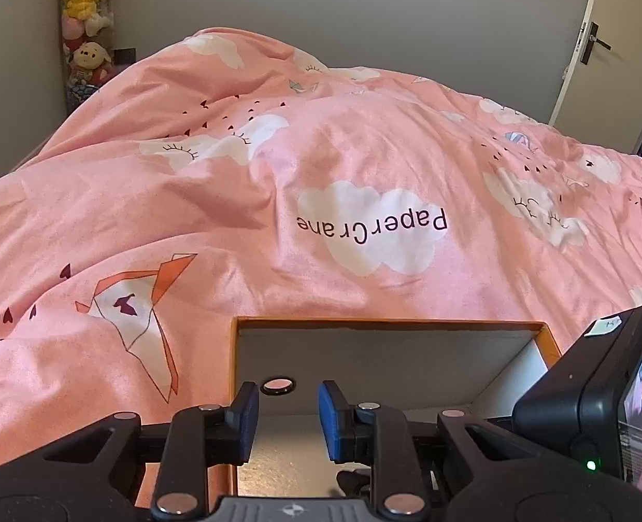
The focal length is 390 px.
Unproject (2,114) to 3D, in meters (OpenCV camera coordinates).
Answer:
(-1.274, -0.651, 1.095)

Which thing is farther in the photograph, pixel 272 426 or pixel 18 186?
pixel 18 186

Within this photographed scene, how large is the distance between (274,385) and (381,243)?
232mm

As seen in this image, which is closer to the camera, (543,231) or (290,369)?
(290,369)

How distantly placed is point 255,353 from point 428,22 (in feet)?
6.341

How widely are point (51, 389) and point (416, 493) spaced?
0.696ft

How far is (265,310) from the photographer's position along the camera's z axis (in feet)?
1.043

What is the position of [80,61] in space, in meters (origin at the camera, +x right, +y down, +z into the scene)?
(-1.135, -1.011, 1.431)

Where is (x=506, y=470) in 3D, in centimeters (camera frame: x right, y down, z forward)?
(3.8, 4.1, 6.3)

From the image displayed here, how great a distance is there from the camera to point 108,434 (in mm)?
78

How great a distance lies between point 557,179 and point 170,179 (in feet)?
2.266

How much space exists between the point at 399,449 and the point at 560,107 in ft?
7.629

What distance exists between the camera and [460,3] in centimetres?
150.4

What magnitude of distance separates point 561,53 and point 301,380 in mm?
2263

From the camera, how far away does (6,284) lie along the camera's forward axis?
0.263m

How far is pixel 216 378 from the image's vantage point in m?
0.274

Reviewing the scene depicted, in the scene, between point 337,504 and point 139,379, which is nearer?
point 337,504

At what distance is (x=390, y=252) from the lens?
0.421 m

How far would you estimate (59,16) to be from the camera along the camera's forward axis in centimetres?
127.5

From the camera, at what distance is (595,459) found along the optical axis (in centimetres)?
7.6

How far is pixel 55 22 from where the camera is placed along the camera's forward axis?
1.265 m

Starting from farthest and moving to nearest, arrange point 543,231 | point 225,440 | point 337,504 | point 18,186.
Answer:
point 543,231 → point 18,186 → point 225,440 → point 337,504

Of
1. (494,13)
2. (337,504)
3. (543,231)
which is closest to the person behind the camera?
(337,504)
